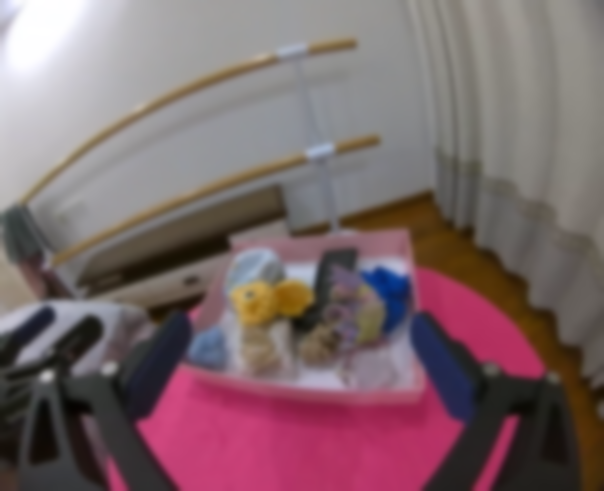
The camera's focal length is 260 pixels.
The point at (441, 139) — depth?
48.2 inches.

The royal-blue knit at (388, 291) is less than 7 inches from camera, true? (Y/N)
N.

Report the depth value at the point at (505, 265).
39.2 inches.

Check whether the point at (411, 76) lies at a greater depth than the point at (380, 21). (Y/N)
Y.

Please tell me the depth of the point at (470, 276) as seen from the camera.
43.1 inches.

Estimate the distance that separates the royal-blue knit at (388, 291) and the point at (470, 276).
43.0 inches.

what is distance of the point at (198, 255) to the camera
50.9 inches.

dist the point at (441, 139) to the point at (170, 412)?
62.1 inches.

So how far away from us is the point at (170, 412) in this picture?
10.1 inches.

